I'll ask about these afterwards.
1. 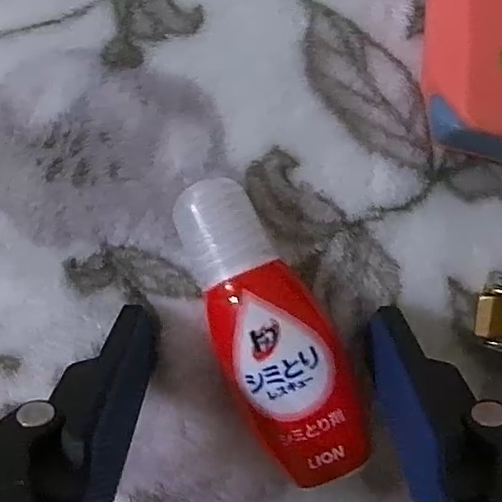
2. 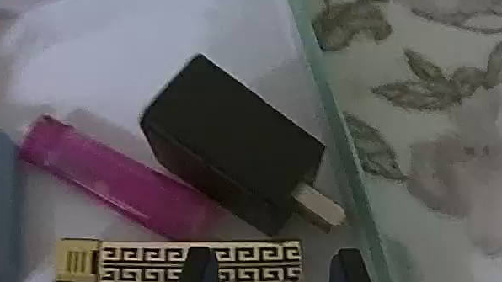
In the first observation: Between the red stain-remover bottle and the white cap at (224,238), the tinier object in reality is the white cap.
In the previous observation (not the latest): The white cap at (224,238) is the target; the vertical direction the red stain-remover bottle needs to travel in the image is up.
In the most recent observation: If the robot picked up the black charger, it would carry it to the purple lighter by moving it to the left in the frame.
